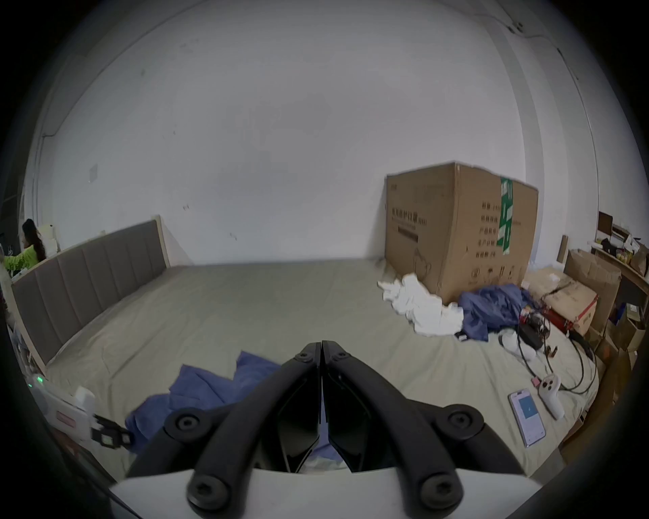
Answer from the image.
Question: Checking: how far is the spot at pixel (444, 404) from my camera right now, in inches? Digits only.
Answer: 10

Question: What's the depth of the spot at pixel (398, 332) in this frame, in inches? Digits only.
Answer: 20

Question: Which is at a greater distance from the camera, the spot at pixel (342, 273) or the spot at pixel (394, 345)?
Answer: spot at pixel (342, 273)

